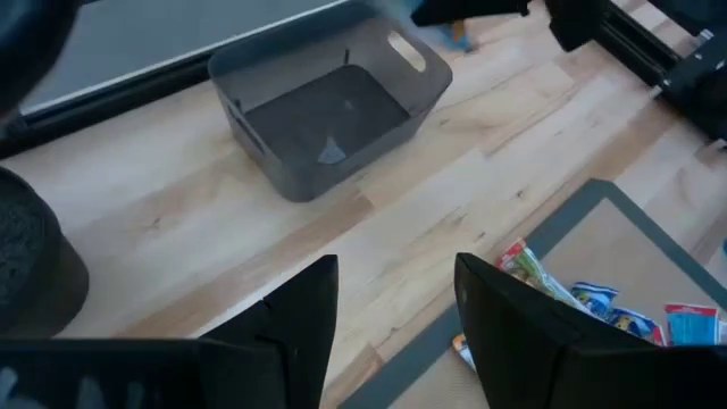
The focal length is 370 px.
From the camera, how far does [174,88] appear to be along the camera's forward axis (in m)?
0.38

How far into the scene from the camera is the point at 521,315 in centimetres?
6.9

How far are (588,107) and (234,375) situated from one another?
57.3cm

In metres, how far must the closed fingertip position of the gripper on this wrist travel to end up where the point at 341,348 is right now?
0.22

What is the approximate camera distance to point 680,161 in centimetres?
48.0

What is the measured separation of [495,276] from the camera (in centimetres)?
8.9

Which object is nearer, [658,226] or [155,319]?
[155,319]

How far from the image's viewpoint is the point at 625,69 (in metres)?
0.54

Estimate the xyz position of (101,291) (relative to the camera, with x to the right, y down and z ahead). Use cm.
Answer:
(-21.3, 6.7, 29.3)

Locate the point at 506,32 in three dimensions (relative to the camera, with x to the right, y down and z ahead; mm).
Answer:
(203, -255, 530)

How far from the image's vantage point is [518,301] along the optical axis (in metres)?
0.07

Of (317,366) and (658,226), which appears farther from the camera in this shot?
(658,226)

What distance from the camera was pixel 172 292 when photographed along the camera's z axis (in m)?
0.30

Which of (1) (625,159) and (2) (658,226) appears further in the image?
(1) (625,159)

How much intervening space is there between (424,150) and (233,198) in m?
0.21

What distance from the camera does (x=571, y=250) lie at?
0.39 m

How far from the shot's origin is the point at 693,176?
0.47m

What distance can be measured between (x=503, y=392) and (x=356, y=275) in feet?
0.86

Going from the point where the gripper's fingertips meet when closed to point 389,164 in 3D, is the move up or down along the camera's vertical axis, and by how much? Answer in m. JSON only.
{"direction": "up", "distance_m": 0.066}

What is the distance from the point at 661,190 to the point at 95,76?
2.144ft

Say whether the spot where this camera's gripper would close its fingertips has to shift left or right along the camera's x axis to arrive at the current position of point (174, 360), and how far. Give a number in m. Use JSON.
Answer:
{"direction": "left", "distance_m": 0.028}

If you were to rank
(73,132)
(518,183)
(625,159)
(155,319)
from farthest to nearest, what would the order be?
(625,159) > (518,183) > (73,132) > (155,319)

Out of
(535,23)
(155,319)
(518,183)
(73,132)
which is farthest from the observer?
(535,23)

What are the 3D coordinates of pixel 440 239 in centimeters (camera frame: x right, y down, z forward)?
(7.4, 3.1, 36.7)

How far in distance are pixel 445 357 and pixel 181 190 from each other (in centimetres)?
28.3

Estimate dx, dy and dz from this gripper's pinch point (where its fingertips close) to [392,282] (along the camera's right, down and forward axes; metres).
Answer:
(0.014, 0.049, 0.229)

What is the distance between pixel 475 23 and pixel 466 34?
0.03 m
